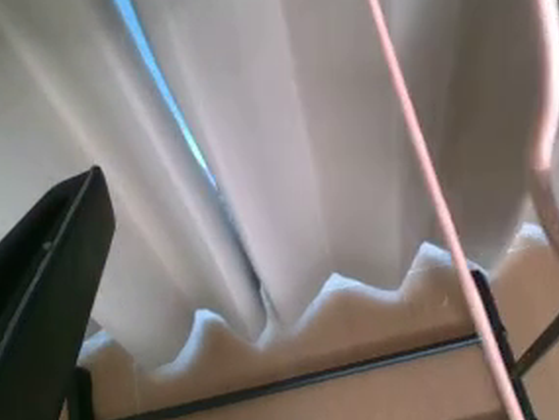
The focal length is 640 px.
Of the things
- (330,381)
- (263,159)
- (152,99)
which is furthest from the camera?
(330,381)

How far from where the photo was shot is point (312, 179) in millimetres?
845

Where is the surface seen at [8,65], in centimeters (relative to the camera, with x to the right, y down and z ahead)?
(-23.2, -12.4, 55.6)

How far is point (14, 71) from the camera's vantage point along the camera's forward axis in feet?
1.85

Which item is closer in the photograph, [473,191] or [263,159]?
[263,159]

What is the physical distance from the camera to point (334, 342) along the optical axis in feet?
3.86

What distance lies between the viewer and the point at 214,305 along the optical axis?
3.691 feet

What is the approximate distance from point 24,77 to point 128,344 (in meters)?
0.60

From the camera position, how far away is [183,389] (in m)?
1.17

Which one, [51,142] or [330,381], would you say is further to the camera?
[330,381]

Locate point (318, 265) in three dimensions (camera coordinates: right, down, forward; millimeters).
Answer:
(68, 96, 1085)

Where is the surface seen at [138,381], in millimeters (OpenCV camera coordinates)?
(-261, 319, 1190)

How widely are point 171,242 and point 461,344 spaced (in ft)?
1.84

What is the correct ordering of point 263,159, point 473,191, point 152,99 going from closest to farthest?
point 152,99, point 263,159, point 473,191

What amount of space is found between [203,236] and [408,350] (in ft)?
1.74

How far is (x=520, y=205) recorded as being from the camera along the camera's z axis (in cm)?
91.4

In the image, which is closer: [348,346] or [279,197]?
[279,197]

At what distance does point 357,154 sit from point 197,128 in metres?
0.24

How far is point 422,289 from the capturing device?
119.8 centimetres

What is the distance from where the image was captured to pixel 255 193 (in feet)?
2.45

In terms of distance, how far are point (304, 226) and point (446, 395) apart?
16.90 inches

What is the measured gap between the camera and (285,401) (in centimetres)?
113.7

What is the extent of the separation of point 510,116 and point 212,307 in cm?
64.2
